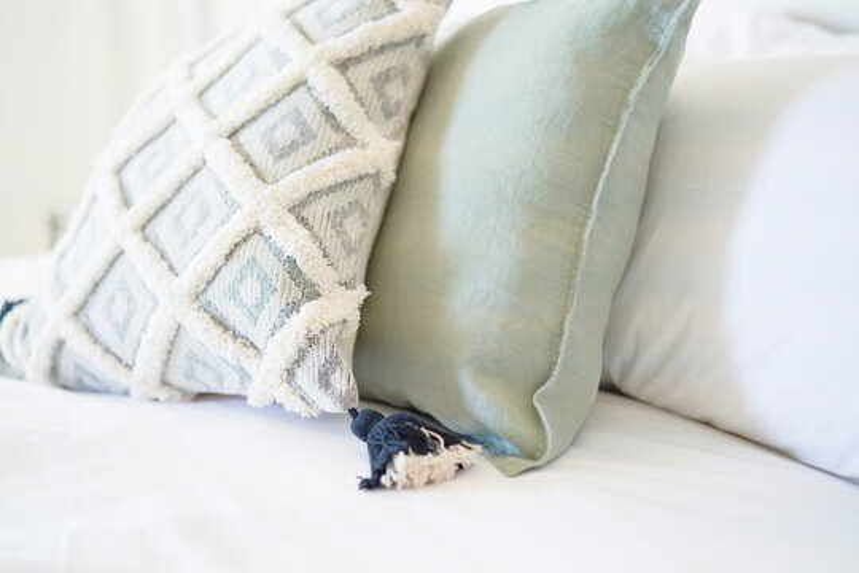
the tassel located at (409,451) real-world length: 9.5 centimetres
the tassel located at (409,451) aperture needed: 5.5 centimetres
